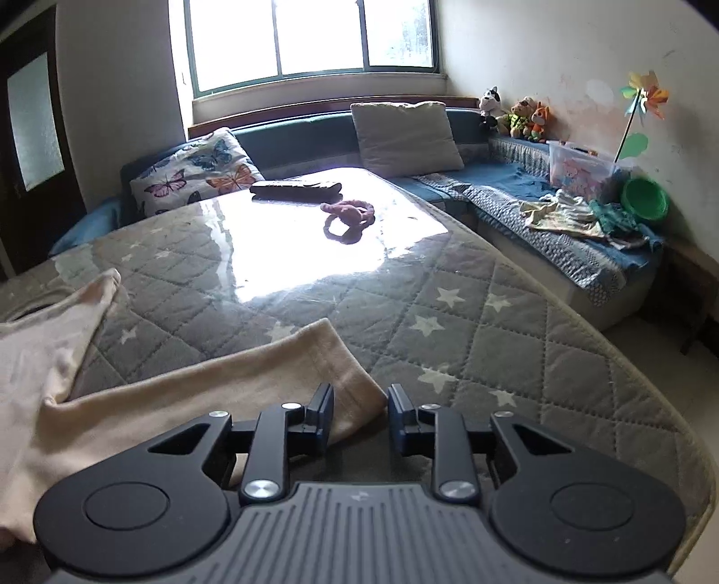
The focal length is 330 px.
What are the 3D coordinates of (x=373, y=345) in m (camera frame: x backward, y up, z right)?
(-0.212, -0.022, 0.009)

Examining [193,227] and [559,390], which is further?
[193,227]

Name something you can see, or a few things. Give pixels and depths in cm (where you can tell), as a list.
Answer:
- sleeve cuff [346,373]: 16.1 cm
- dark remote control [295,189]: 48.0 cm
- pink hair tie [348,215]

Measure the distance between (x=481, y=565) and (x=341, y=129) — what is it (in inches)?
77.01

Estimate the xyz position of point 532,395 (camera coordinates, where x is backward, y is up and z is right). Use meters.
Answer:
(-0.167, -0.048, 0.098)

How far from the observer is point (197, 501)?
0.048 meters

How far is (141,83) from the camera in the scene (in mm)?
1262

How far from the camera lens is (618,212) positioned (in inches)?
38.86

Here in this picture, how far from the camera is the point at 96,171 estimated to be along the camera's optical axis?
4.637ft

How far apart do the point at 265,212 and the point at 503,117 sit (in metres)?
2.005

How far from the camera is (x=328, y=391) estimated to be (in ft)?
0.412

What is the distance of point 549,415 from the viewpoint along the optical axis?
15.5cm

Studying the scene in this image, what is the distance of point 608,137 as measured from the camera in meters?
1.181

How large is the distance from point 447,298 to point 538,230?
3.424 ft

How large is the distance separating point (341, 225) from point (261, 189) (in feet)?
0.726

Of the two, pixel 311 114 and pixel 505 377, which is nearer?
pixel 505 377

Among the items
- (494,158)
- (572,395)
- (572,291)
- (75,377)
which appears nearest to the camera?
(572,395)

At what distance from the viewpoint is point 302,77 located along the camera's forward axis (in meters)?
2.028
